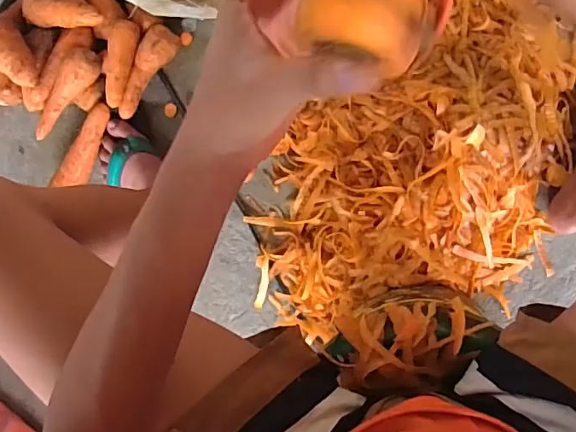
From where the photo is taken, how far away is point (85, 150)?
833 millimetres

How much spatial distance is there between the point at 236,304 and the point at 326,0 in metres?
0.697

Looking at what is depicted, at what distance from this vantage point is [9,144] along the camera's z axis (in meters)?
0.926

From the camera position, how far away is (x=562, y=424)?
338 millimetres

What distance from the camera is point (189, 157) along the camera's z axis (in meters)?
0.284

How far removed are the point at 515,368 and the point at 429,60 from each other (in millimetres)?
445

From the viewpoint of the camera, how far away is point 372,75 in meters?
0.210

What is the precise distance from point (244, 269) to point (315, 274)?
13.0 cm

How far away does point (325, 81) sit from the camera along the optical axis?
0.730ft

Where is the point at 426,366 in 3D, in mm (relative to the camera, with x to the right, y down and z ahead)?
(133, 144, 482)

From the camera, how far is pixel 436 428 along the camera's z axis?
1.181 feet

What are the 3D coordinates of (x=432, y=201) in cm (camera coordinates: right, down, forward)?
(19.2, -2.1, 68.9)

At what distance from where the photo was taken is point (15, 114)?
907 millimetres

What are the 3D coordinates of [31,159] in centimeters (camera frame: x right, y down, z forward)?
(-49.0, -11.4, 92.2)

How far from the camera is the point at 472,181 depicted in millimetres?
681
